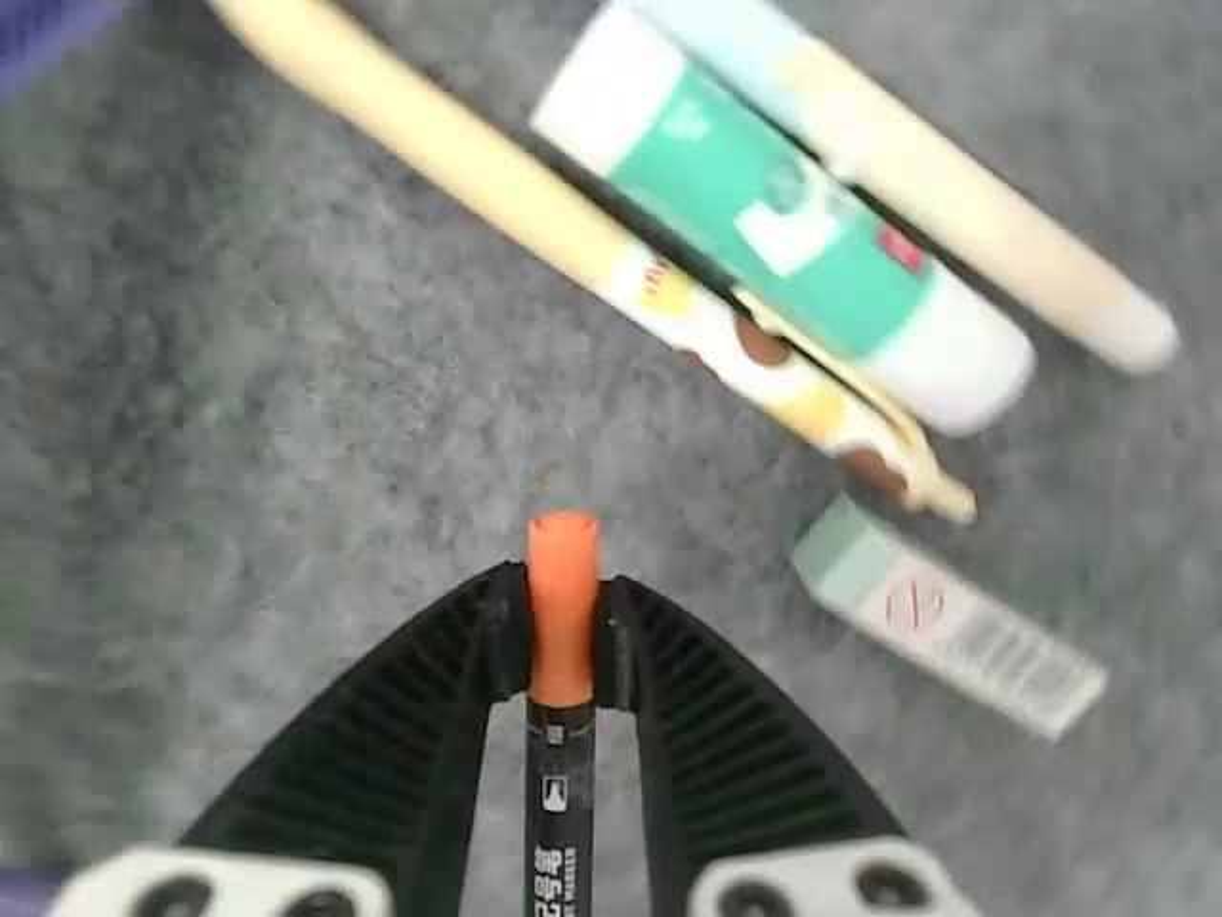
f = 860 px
> How much is the width of the small eraser at (x=946, y=621), in centimetres? Number only.
1.8
> Which is nearest the camera out of the small eraser at (x=946, y=621) and the yellow pen at (x=478, y=182)?
yellow pen
> How far apart are the small eraser at (x=946, y=621) and the white pen at (x=955, y=201) in real space, point to point, in centimetres? Number only.
7.1
> What's the end-to-end length of the small eraser at (x=946, y=621), in centimetres? Number only.
6.1
